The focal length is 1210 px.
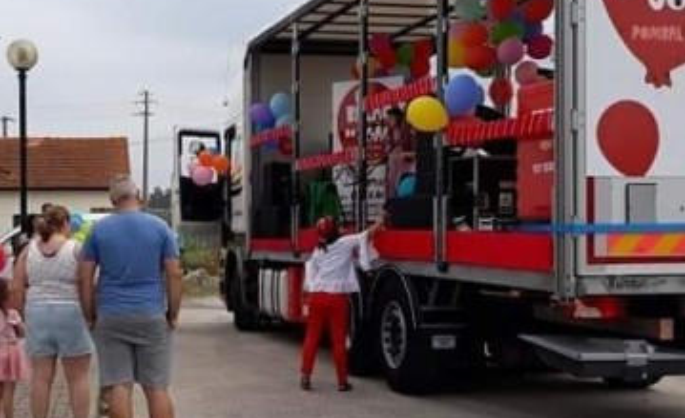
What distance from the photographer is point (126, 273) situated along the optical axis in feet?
22.3

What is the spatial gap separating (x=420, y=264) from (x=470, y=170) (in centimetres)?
87

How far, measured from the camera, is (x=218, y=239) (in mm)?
18094

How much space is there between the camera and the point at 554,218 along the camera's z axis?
784 centimetres

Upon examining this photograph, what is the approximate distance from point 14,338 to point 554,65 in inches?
157

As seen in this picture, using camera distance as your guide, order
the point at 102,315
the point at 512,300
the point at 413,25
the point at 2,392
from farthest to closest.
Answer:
the point at 413,25 → the point at 512,300 → the point at 2,392 → the point at 102,315

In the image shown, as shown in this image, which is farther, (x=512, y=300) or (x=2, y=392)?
(x=512, y=300)

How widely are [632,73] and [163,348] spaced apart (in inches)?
134

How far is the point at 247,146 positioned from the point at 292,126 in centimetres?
122

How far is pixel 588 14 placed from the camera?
303 inches

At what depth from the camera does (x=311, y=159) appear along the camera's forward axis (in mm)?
13205

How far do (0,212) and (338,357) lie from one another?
37.6 metres

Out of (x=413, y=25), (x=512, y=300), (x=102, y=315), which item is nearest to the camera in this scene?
(x=102, y=315)

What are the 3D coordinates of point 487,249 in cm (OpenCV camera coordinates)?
(104, 29, 892)

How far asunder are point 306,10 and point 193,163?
4.91 m

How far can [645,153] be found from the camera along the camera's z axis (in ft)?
25.8

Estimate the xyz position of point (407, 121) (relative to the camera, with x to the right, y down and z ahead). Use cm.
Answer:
(54, -74, 1034)

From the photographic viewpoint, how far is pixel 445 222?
31.8 feet

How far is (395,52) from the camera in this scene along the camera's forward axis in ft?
45.0

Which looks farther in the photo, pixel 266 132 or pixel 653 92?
pixel 266 132

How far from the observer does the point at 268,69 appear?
602 inches

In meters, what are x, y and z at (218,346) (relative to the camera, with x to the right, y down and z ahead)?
(-1.56, 1.73, 15.21)

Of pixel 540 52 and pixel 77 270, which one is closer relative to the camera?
pixel 77 270
